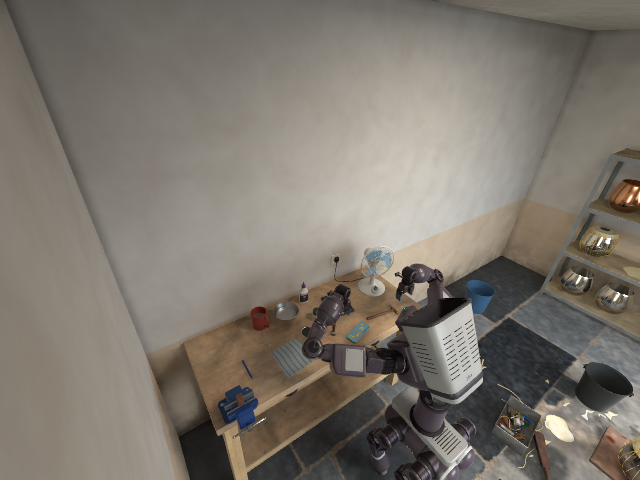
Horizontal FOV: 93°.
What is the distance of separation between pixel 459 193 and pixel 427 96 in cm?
117.2

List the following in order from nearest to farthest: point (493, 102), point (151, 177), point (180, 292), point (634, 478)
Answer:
point (151, 177) → point (180, 292) → point (634, 478) → point (493, 102)

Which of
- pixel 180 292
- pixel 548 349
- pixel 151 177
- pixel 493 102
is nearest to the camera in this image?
pixel 151 177

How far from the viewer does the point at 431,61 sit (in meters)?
2.009

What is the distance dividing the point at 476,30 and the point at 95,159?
2455 millimetres

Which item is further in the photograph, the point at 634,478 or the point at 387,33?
the point at 634,478

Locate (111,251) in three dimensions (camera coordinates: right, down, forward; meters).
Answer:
(-0.960, 0.053, 1.406)

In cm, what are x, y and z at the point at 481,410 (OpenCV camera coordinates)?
(129.7, 137.0, 245.2)

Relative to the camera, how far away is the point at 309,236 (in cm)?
207.9

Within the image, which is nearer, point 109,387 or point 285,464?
point 109,387

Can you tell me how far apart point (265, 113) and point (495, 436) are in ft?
8.975

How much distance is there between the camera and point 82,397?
1.514ft

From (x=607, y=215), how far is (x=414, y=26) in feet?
8.987

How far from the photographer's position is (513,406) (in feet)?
8.060

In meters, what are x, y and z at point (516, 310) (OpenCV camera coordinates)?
(2.224, 0.798, 3.455)

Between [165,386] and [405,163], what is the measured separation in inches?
88.76

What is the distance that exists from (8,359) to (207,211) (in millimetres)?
1351

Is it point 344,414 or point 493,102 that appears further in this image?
point 493,102

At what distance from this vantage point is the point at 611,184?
323.4 cm

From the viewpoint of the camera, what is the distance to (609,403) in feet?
7.784

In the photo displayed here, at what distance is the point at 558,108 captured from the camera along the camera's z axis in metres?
3.382

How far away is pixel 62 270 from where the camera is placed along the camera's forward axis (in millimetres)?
583

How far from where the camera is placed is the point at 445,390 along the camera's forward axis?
1.408 metres
